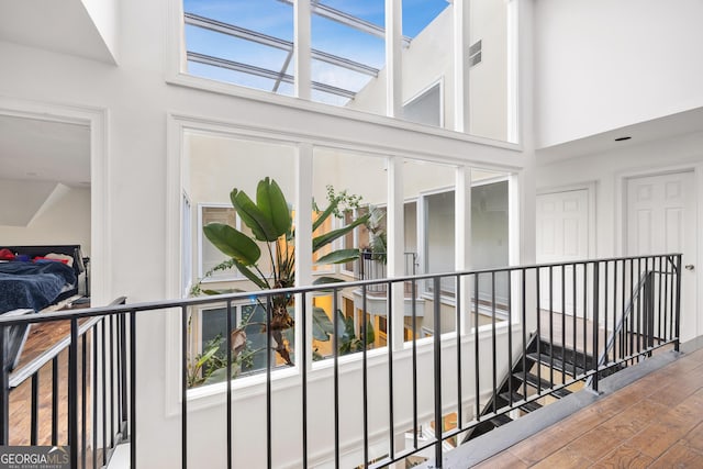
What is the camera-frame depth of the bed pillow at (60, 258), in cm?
326.8
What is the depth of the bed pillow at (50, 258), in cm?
330.3
